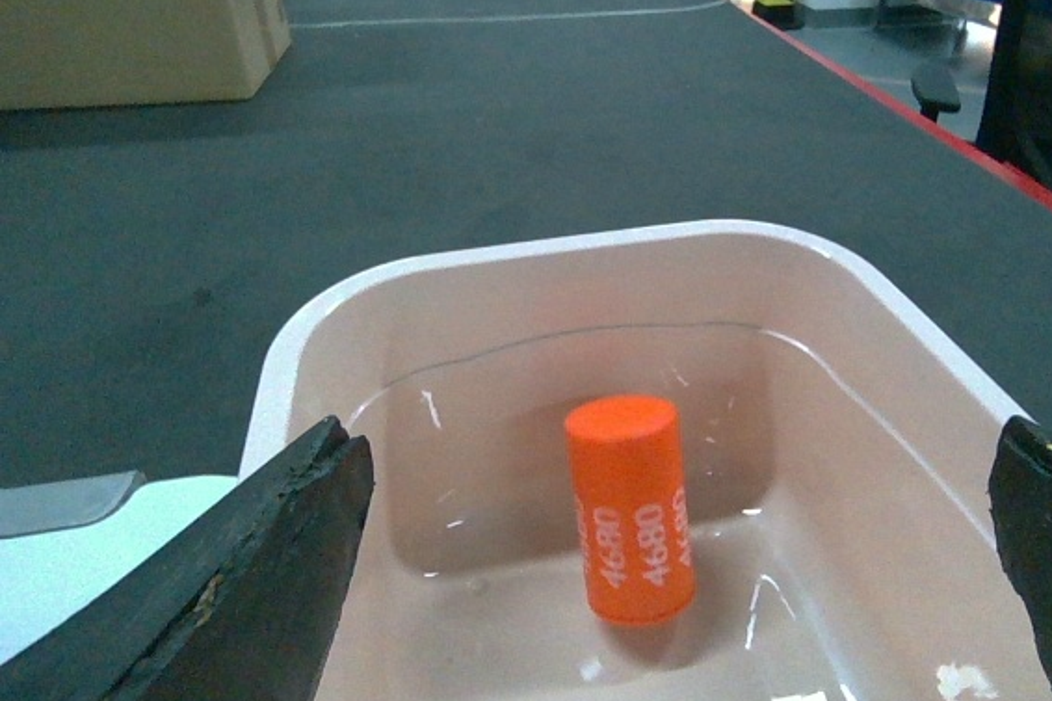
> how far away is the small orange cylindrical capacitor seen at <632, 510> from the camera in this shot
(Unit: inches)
11.9 in
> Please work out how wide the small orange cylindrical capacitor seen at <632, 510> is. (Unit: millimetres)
45 mm
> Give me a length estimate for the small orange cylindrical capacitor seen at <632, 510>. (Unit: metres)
0.096 m
